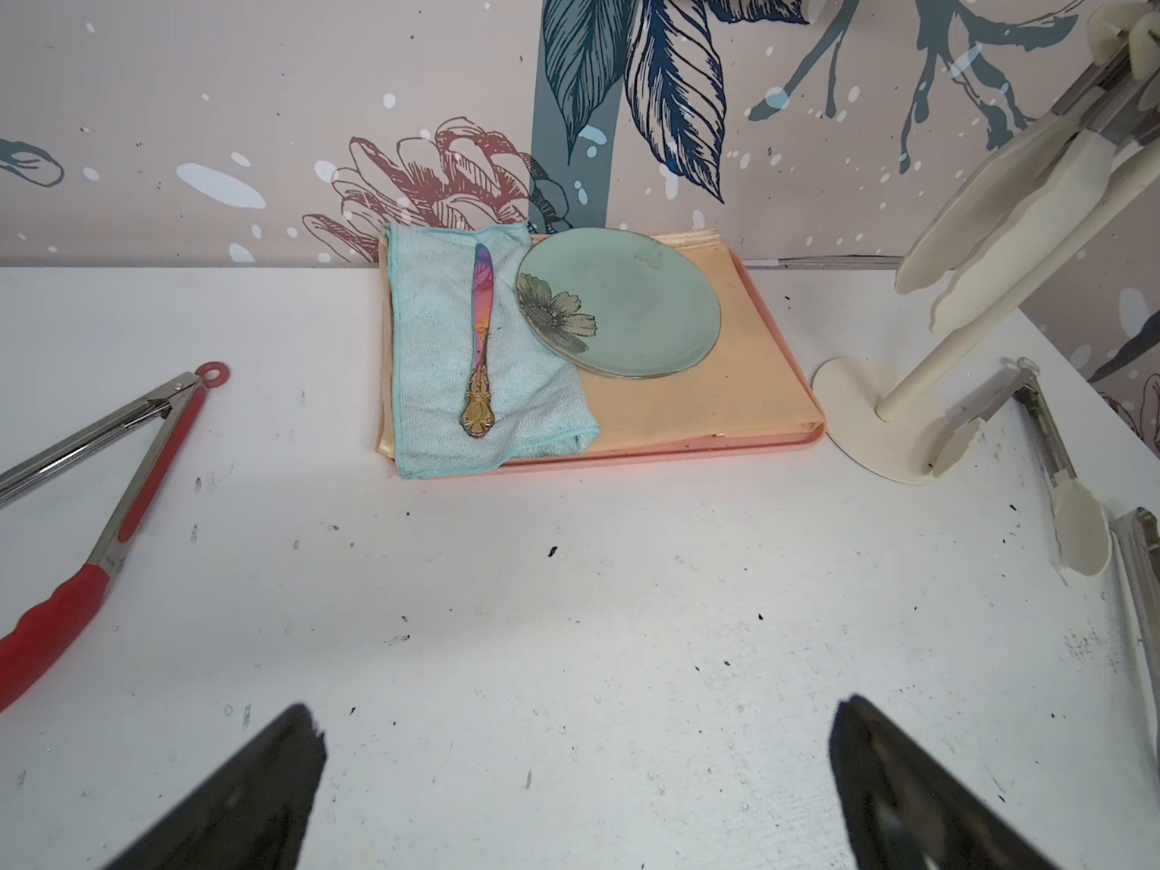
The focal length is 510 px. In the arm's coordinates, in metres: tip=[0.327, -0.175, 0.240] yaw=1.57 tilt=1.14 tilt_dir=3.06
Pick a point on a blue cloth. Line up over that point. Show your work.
Blue cloth: at (537, 397)
Where the gripper would land: (491, 814)
Offset right in the picture ≈ 0.012 m
Offset up in the picture ≈ 0.255 m
Picture right, in the arm's axes = (cos(yaw), sin(yaw)) = (cos(1.57), sin(1.57)) = (0.001, 1.000)
Picture up, in the arm's axes = (-sin(yaw), cos(yaw)) = (-1.000, 0.001)
Move = offset right * picture right + offset up * picture up = 0.012 * (0.001, 1.000) + 0.255 * (-1.000, 0.001) = (-0.255, 0.012) m
New position = tip + move = (0.327, -0.175) + (-0.255, 0.012) = (0.072, -0.163) m
Distance to move = sqrt((-0.255)^2 + 0.012^2) = 0.255 m
Already lined up (within 0.02 m)? 0.255 >= 0.02, so no
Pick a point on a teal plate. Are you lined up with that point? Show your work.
Teal plate: at (618, 302)
Where the gripper would land: (491, 814)
Offset right in the picture ≈ 0.088 m
Offset up in the picture ≈ 0.387 m
Picture right, in the arm's axes = (cos(yaw), sin(yaw)) = (cos(1.57), sin(1.57)) = (0.001, 1.000)
Picture up, in the arm's axes = (-sin(yaw), cos(yaw)) = (-1.000, 0.001)
Move = offset right * picture right + offset up * picture up = 0.088 * (0.001, 1.000) + 0.387 * (-1.000, 0.001) = (-0.387, 0.088) m
New position = tip + move = (0.327, -0.175) + (-0.387, 0.088) = (-0.060, -0.087) m
Distance to move = sqrt((-0.387)^2 + 0.088^2) = 0.397 m
Lined up (within 0.02 m)? 0.397 >= 0.02, so no
